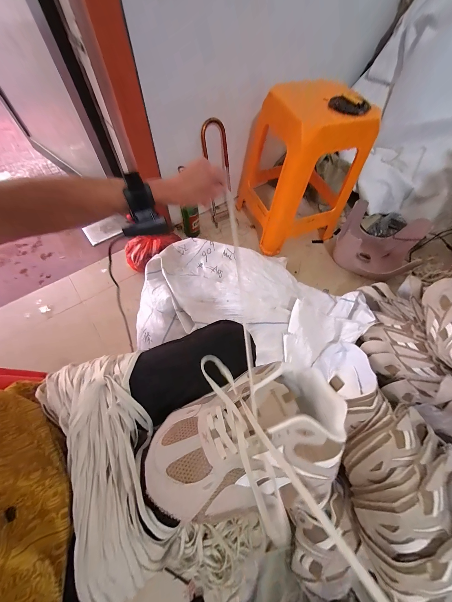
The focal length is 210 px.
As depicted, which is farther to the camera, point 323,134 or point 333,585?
point 323,134

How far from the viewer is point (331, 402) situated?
0.301 metres

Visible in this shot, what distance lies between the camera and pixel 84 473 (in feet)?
0.888

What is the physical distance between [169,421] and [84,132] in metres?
1.035

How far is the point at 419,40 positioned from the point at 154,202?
137.0cm

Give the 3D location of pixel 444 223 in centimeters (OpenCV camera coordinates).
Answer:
(101.7, -36.0, 99.9)

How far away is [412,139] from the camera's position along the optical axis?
0.978 m

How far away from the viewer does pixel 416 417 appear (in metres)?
0.510

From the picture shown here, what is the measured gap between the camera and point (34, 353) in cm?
75.6

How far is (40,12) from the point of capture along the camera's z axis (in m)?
0.398

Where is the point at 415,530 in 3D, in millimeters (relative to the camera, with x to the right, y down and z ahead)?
(318, 384, 358)

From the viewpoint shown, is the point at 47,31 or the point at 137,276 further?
the point at 137,276

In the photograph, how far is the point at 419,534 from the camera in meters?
0.357

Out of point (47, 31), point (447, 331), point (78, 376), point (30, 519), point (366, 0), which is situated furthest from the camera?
point (366, 0)

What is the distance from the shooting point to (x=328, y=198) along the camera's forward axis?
41.48 inches

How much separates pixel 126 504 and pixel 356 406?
49.3 cm

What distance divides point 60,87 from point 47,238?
0.502 metres

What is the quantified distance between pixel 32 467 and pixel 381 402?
0.649m

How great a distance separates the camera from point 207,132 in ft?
2.624

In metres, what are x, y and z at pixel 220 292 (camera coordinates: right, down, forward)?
(-0.018, -0.029, 0.727)

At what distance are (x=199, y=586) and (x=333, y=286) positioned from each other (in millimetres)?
994

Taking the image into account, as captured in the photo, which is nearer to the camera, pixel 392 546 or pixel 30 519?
pixel 30 519

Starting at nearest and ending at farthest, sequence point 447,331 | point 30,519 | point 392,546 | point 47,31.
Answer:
point 30,519, point 392,546, point 47,31, point 447,331
